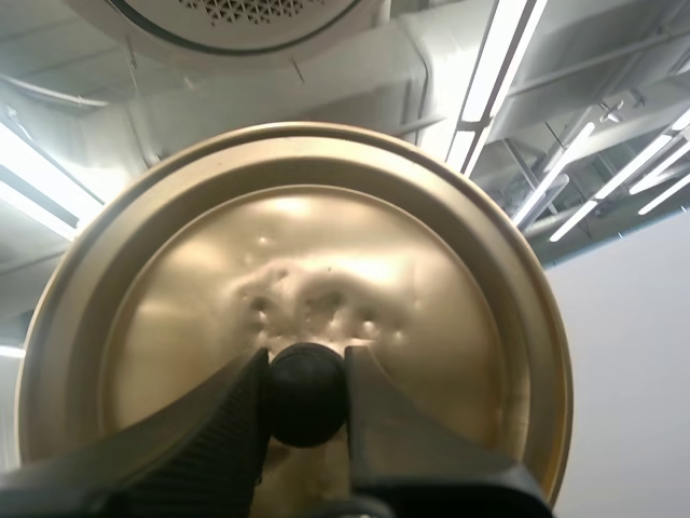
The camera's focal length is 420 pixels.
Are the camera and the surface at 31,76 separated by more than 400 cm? Nope
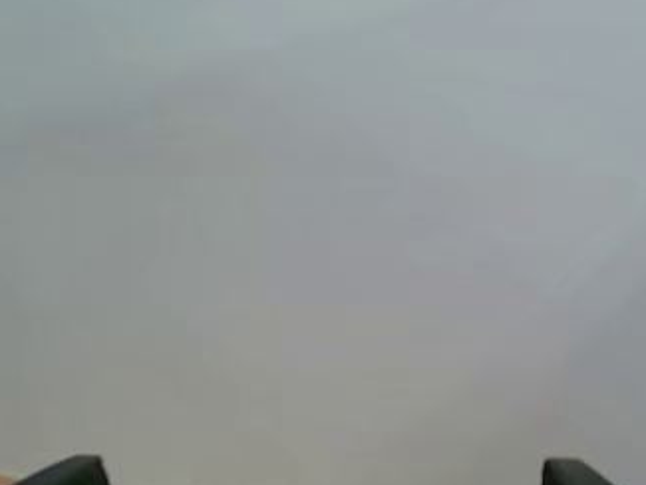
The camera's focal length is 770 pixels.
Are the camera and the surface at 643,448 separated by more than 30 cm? Yep
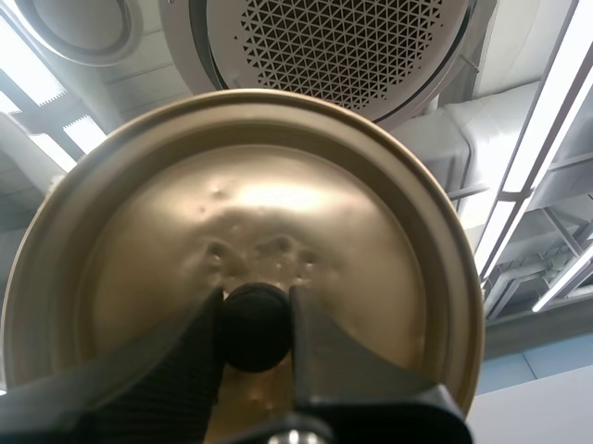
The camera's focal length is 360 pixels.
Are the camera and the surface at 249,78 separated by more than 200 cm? Nope
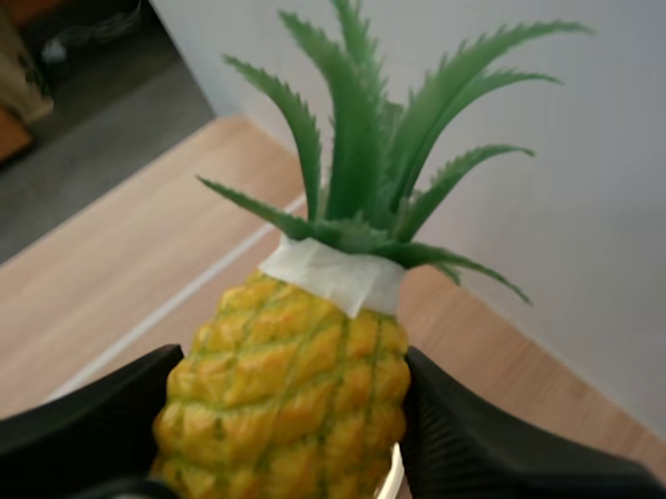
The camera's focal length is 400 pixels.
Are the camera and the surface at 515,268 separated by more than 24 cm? Yep
